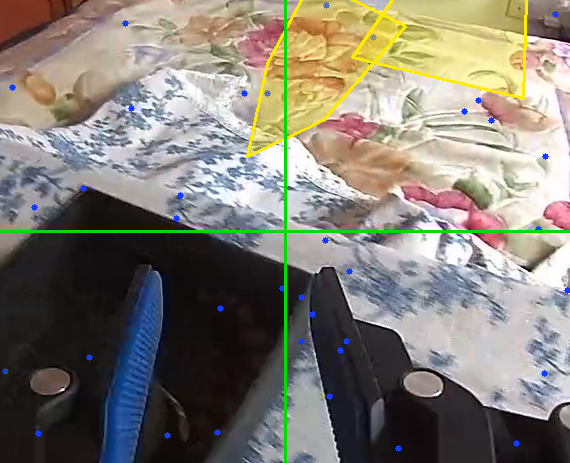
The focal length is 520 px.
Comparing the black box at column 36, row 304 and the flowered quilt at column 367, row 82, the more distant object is the flowered quilt.
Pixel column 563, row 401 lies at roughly 23.7 cm from the camera.
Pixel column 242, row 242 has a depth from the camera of 30.4 cm.
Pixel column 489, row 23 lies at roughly 181.4 cm from the camera.
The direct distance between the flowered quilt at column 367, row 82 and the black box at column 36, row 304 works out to 87.2 cm.
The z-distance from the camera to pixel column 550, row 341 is 25.7 cm.
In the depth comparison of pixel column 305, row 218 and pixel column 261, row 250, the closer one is pixel column 261, row 250.
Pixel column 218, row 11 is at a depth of 117.4 cm.
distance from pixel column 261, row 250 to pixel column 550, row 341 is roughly 17.3 cm
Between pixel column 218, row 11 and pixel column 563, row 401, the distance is 116.3 cm.
